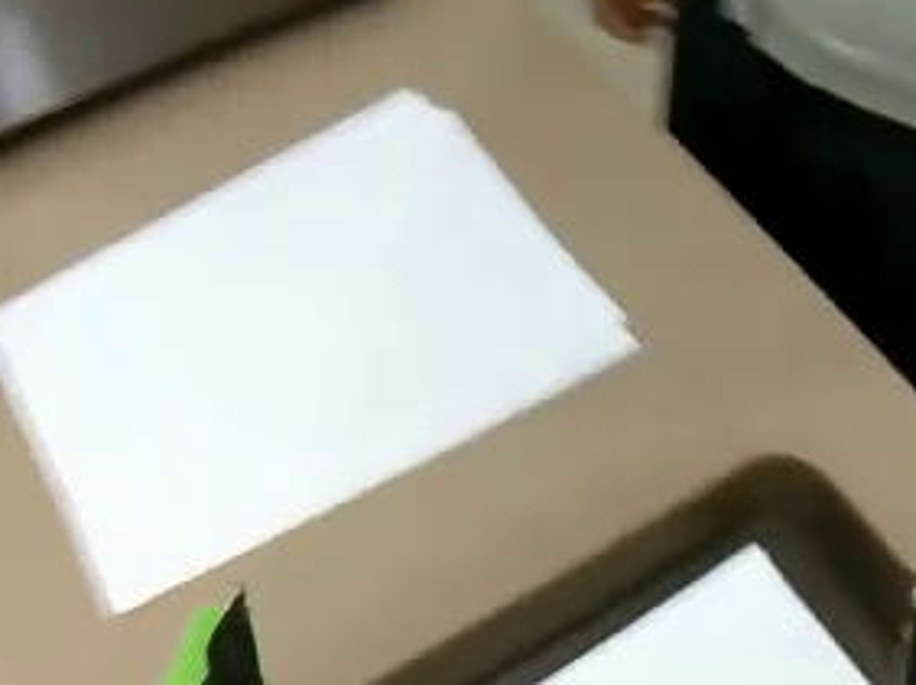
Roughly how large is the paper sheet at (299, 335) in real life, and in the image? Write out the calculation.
Actual span ≈ 30.2 cm
Edges: (42, 470), (532, 214)
Span in the image = √((532 − 42)² + (470 − 214)²) = 553 px
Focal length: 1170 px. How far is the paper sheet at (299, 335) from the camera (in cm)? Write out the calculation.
Distance from the camera = focal length × actual span ÷ span in the image = 1170 × 30.2 ÷ 553 = 63.9 cm
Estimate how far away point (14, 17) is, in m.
0.768
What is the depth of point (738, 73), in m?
0.813
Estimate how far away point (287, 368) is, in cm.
59.6
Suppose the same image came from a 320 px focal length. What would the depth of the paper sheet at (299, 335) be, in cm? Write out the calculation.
Distance from the camera = focal length × actual span ÷ span in the image = 320 × 30.2 ÷ 553 = 17.5 cm
